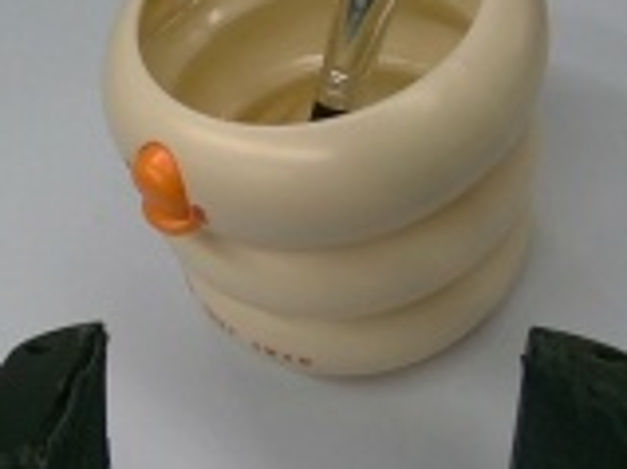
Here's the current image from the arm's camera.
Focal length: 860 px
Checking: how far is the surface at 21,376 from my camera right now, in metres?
0.086
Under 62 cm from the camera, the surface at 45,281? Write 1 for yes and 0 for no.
1
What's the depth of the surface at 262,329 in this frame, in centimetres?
23.2
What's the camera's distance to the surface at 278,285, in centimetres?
20.4
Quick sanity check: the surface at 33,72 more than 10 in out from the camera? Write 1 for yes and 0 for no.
1
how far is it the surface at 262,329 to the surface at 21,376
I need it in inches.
5.8
